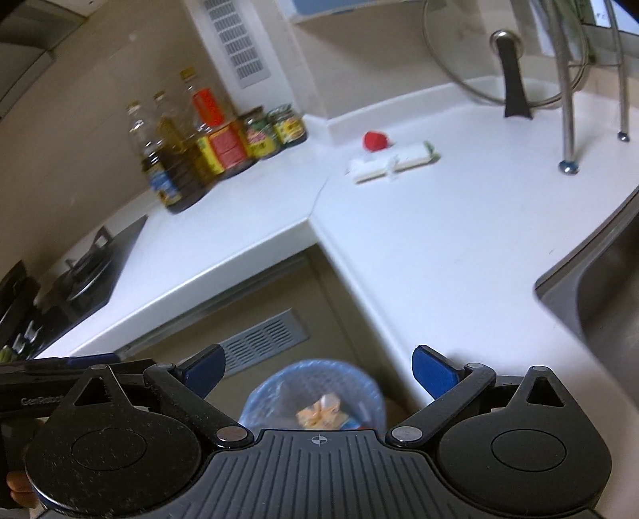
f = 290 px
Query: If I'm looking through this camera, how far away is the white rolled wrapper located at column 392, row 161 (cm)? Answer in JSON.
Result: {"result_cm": 35.6}
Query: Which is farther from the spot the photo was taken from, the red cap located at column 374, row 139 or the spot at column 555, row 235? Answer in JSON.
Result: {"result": "red cap located at column 374, row 139"}
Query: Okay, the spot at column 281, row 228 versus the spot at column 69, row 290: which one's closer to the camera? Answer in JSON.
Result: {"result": "spot at column 281, row 228"}
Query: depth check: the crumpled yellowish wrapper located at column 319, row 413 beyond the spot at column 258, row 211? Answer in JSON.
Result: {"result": true}
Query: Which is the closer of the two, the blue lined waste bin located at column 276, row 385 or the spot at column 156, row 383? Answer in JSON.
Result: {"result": "spot at column 156, row 383"}
